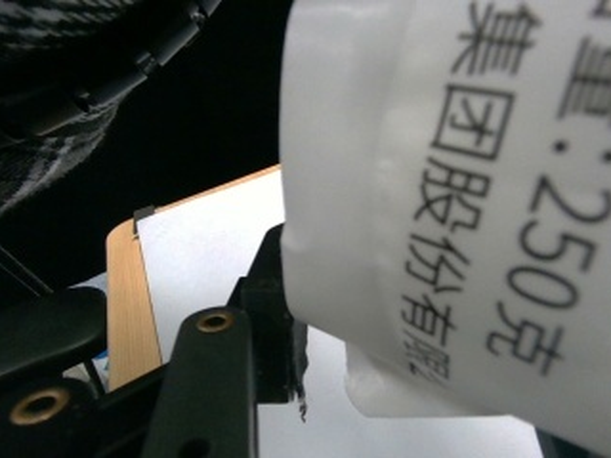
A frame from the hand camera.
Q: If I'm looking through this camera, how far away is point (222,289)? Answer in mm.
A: Maybe 290 millimeters.
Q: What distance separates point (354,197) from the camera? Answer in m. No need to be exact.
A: I'd say 0.06 meters.
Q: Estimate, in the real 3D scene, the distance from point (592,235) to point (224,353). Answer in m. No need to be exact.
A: roughly 0.06 meters
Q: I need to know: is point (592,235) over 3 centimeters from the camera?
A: Yes.
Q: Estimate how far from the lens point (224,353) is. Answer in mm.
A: Its depth is about 73 millimeters.
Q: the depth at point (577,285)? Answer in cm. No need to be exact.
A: Depth: 4 centimeters.
